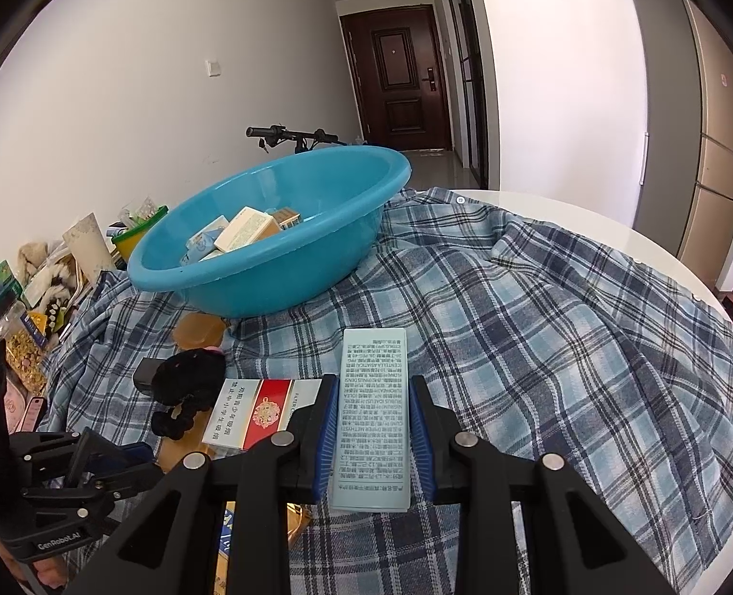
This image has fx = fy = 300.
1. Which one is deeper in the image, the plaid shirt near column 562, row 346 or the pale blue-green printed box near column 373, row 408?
The plaid shirt
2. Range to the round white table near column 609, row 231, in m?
0.320 m
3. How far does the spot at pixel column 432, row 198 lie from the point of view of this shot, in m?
0.423 m
